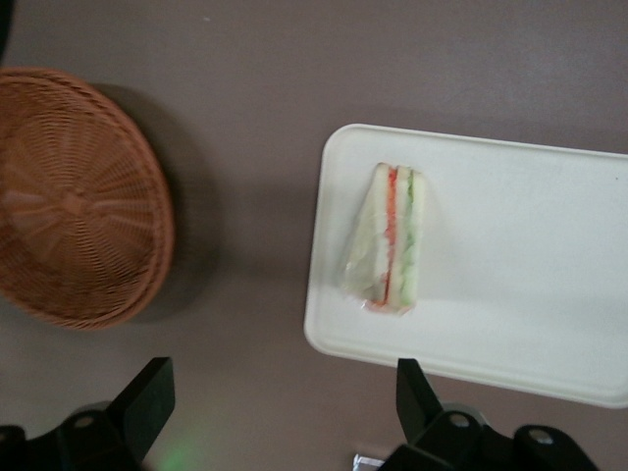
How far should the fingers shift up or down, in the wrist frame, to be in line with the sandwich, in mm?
Up: 19 millimeters.
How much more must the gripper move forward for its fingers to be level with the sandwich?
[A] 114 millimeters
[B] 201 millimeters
[B]
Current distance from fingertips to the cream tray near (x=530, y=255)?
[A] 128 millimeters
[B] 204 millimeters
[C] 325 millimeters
[C]
